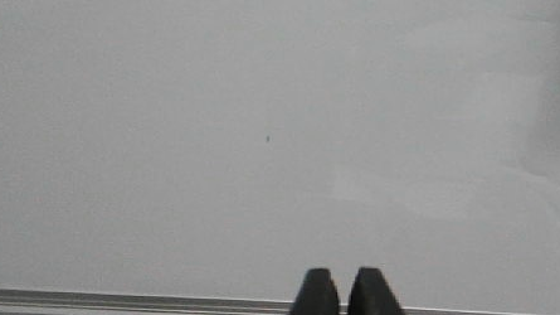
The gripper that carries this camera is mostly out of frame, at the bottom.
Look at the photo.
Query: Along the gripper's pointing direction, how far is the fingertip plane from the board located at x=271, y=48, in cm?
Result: 16.3
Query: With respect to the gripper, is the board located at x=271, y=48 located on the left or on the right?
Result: left
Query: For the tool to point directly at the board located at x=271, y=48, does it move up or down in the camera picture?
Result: up
